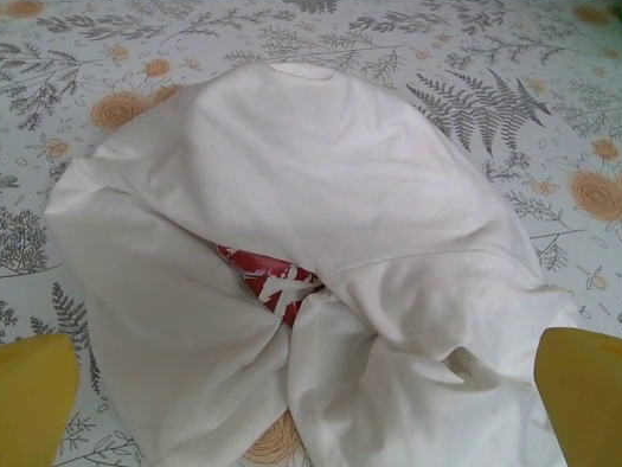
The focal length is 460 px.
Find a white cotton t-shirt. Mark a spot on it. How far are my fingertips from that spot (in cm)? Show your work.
Where the fingertips would meet: at (305, 352), depth ≈ 9.4 cm
White cotton t-shirt: at (305, 183), depth ≈ 25.0 cm
Ahead = object depth - fingertip depth = 25.0 - 9.4 = 15.6 cm
Right of the fingertips ≈ 0.3 cm
Down from the fingertips ≈ -3.4 cm
Distance = √(ahead² + right² + down²) = √(15.6² + 0.3² + (-3.4)²) = 16.0 cm
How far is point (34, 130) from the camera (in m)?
0.33
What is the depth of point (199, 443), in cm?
21.2
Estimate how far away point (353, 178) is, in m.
0.26
